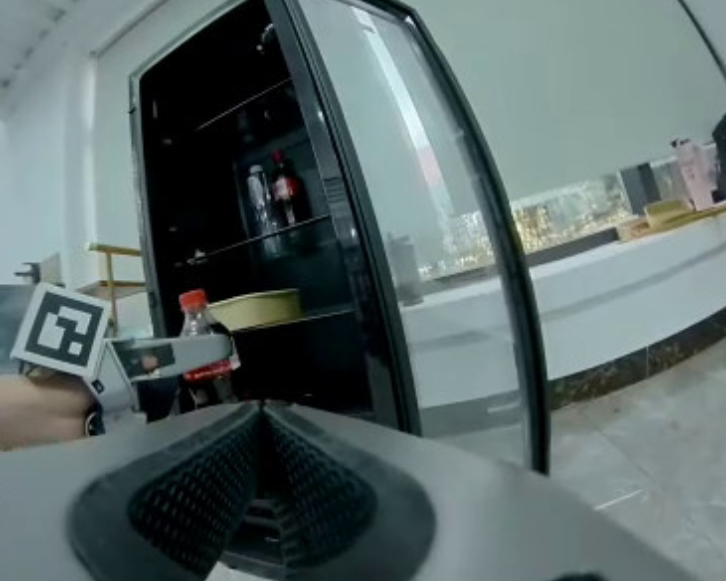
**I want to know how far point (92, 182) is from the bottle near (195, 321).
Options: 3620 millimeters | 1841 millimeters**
1841 millimeters

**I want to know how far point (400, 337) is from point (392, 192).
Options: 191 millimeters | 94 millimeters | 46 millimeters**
191 millimeters

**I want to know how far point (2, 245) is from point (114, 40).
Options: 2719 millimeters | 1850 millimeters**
1850 millimeters

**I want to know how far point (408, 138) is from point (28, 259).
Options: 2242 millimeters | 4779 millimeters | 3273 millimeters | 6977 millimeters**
2242 millimeters

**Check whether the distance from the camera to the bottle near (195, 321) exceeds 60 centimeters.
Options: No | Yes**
No

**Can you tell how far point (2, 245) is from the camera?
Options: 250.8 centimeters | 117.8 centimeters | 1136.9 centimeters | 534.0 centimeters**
117.8 centimeters

